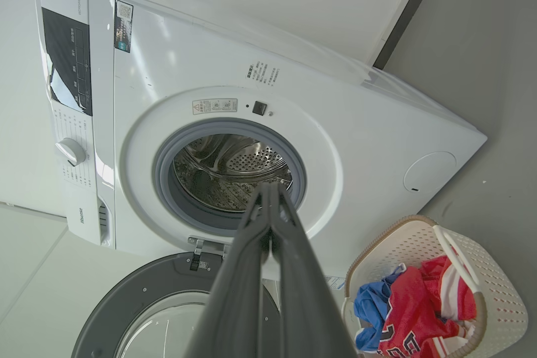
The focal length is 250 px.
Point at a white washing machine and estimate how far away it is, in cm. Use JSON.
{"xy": [207, 106], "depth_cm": 44.0}
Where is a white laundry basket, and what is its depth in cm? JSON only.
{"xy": [415, 241], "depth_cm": 52.8}
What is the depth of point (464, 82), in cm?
59.3
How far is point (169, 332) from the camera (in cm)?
54.3
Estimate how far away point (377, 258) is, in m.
0.57
